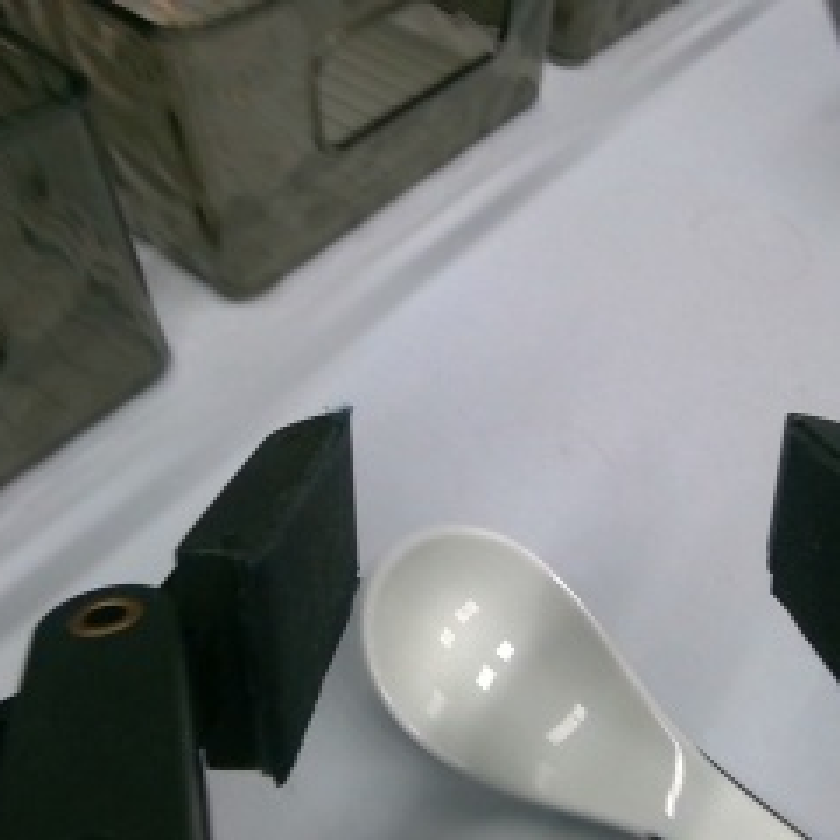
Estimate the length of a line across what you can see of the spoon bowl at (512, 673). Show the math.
Real span ≈ 3.4 cm
Edges: (498, 787), (628, 665)
Span in pixels = √((628 - 498)² + (787 - 665)²) = 178 px
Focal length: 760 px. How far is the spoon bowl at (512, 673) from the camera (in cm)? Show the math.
Distance = focal length · real span / span in pixels = 760 · 3.4 / 178 = 14.5 cm
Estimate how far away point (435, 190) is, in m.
0.249
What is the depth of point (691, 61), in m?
0.314
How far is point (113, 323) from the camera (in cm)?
17.2
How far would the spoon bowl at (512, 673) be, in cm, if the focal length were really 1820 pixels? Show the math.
Distance = focal length · real span / span in pixels = 1820 · 3.4 / 178 = 34.8 cm
